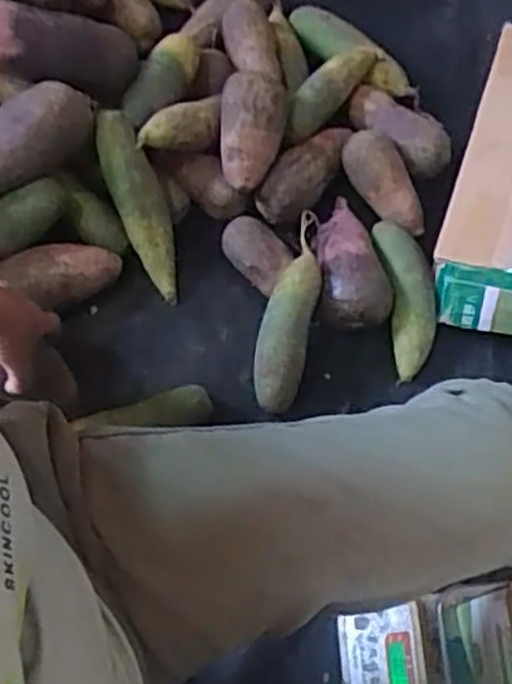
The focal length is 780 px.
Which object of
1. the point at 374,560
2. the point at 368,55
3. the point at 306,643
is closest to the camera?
the point at 374,560

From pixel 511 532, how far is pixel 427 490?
1.92 inches

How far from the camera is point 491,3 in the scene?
1.070 metres

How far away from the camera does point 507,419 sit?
44.5 centimetres

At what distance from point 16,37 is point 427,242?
0.506 meters

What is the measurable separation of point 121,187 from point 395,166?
1.066 ft

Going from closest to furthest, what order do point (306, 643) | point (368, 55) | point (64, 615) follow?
point (64, 615)
point (306, 643)
point (368, 55)

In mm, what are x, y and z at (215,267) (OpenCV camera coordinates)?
(-48, -87, 927)

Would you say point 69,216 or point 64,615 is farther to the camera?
point 69,216

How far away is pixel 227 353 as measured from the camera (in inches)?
35.95

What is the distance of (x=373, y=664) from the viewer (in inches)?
29.71

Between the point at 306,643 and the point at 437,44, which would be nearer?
the point at 306,643

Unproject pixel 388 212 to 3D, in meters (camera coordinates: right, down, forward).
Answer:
(0.161, -0.156, 0.948)

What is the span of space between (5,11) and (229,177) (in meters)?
0.279

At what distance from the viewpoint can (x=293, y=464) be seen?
0.454 metres

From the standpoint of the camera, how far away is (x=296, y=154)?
91.6cm

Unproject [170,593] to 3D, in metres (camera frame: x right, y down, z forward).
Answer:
(-0.051, 0.148, 0.454)

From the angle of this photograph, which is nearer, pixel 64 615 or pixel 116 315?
pixel 64 615

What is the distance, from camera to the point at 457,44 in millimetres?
1059

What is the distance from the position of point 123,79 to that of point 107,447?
0.527 m

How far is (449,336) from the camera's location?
920mm

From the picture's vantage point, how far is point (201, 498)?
45.3 cm

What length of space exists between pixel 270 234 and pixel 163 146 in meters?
0.155
